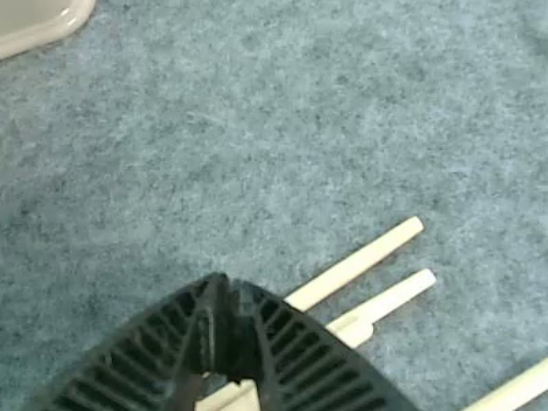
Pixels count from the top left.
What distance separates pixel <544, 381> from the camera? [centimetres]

15.2 cm

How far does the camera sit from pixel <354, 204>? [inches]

7.0 in

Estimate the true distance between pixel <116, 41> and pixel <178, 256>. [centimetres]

8.3 cm

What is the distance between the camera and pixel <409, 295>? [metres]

0.163 m

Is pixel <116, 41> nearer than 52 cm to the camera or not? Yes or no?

Yes

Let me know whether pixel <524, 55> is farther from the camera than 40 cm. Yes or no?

No

